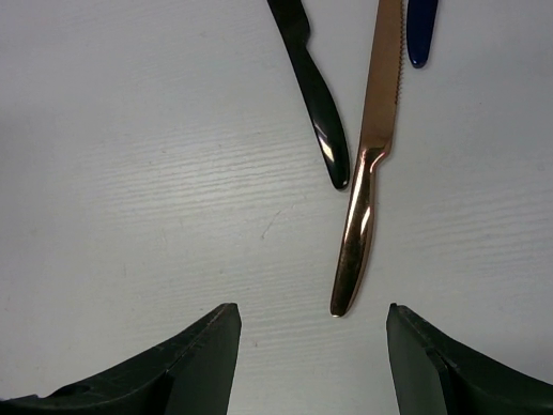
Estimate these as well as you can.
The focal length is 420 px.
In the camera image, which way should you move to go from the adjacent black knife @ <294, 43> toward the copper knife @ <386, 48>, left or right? right
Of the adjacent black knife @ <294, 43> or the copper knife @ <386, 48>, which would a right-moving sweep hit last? the copper knife
